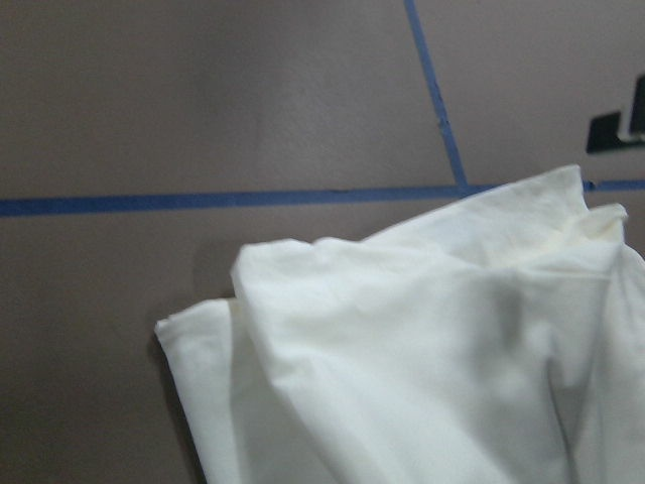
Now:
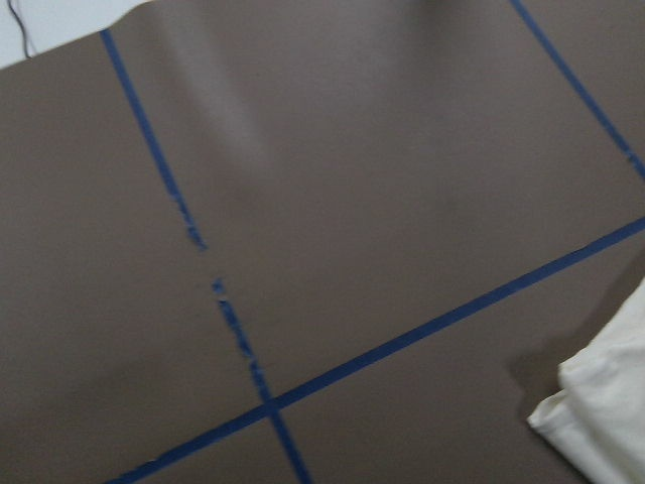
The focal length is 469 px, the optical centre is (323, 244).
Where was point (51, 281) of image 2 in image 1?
out of view
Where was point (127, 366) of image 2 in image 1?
out of view
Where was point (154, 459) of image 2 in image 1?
out of view
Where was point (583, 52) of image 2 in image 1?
[457, 32]
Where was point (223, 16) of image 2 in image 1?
out of view
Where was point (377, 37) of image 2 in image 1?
out of view
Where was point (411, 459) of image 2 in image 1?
out of view
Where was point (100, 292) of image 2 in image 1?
out of view
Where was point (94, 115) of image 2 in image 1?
out of view
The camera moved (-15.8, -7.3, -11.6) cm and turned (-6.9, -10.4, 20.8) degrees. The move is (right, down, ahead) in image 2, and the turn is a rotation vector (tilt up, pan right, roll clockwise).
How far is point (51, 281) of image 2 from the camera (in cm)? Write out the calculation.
Match in image 1: out of view, so can't triangulate
Estimated depth: about 40.8 cm
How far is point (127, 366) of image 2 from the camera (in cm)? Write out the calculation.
Match in image 1: out of view, so can't triangulate
Estimated depth: about 38.9 cm
